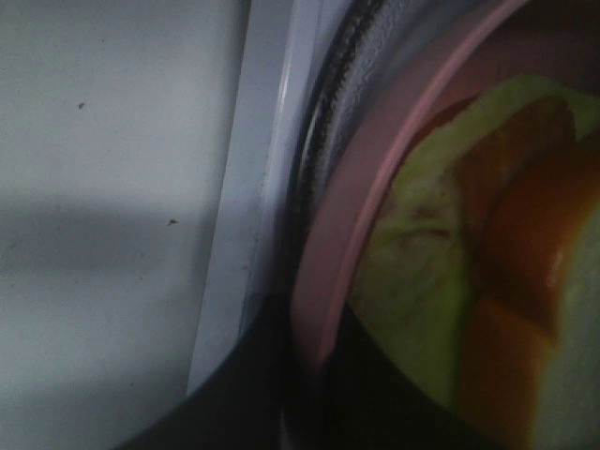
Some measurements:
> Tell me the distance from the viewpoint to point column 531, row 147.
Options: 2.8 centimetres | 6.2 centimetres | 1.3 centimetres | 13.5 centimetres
13.5 centimetres
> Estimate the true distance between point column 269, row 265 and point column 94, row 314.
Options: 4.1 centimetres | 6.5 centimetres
6.5 centimetres
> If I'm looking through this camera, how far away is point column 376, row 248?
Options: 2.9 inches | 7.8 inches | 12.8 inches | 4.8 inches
4.8 inches
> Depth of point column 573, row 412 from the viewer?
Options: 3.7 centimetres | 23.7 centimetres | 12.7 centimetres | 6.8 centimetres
12.7 centimetres
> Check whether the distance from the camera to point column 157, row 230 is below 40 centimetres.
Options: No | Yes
Yes
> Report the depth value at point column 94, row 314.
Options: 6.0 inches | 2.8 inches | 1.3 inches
6.0 inches
